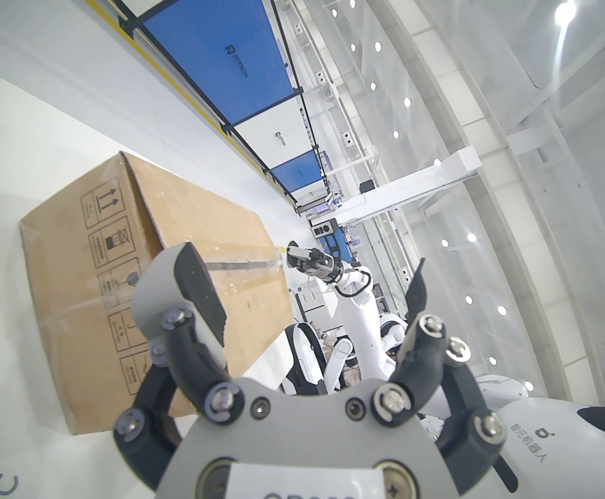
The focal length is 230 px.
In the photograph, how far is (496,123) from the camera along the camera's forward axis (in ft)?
12.423

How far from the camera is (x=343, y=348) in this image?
2001 mm

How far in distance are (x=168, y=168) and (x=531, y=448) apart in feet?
6.971

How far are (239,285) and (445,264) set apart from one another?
709.7 cm

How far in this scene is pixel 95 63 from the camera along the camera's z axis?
1230 millimetres

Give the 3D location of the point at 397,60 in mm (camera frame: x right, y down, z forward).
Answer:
(1984, -4230, 4808)

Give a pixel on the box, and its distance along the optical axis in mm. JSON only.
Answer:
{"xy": [95, 264], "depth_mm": 196}

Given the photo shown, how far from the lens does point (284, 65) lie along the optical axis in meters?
2.440

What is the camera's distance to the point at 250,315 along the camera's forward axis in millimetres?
300

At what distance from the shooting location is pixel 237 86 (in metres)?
2.495

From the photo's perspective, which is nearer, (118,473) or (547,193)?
(118,473)

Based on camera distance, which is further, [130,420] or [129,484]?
[129,484]

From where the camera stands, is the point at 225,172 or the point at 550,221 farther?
the point at 550,221

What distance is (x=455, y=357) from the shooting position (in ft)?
0.245

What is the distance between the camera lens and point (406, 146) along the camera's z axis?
5.905m

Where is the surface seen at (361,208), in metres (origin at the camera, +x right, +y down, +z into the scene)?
(1.342, -1.046, 5.704)

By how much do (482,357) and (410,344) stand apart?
7.803 meters

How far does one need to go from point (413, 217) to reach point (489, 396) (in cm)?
684.7
